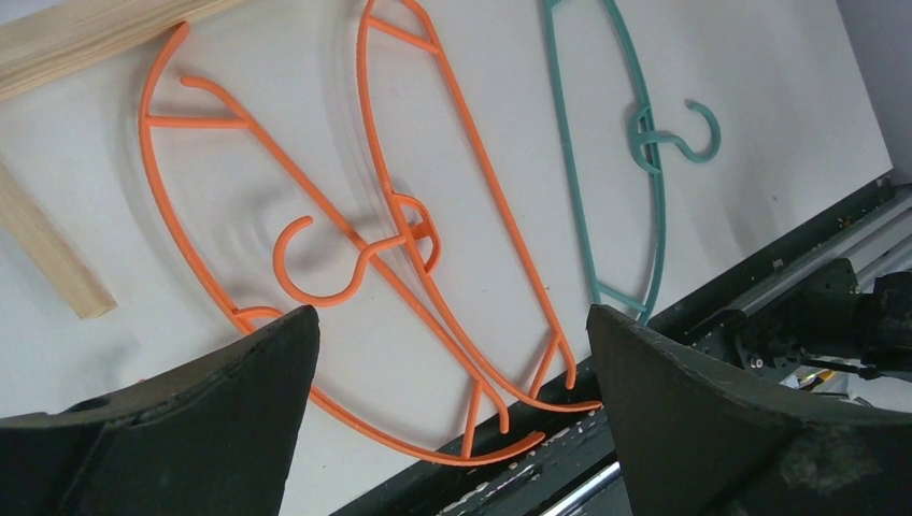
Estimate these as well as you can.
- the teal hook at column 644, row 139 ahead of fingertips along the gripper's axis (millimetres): 272
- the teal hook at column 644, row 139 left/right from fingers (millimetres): 173 right
